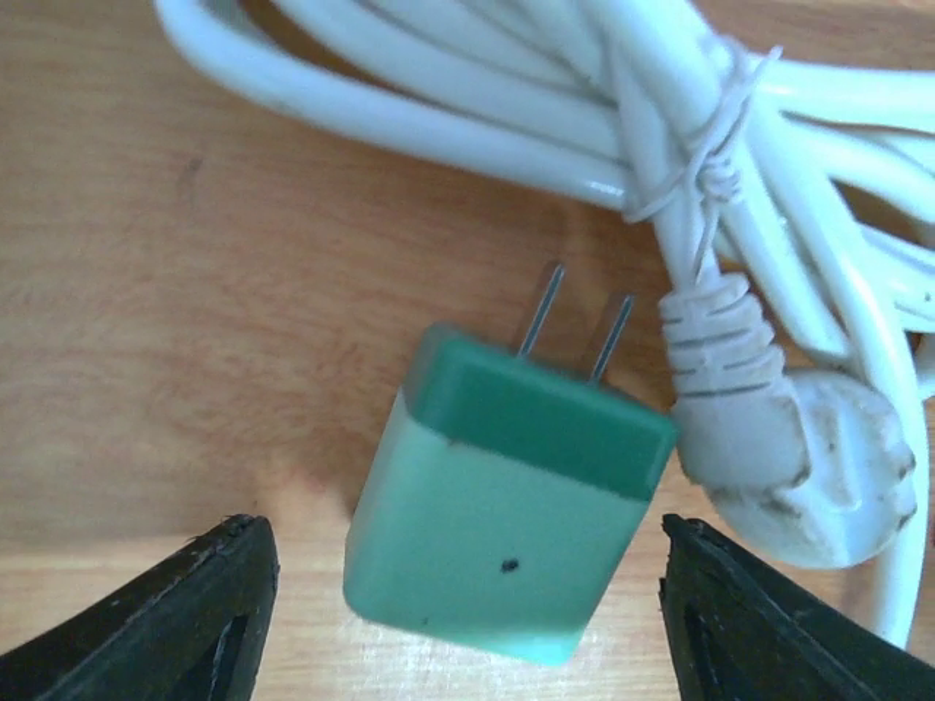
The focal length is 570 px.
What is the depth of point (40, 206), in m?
0.090
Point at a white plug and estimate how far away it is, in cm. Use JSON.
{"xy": [823, 500], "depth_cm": 8.9}
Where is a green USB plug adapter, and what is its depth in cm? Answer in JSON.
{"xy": [517, 468], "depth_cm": 8.3}
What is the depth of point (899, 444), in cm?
9.2
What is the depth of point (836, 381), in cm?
9.3
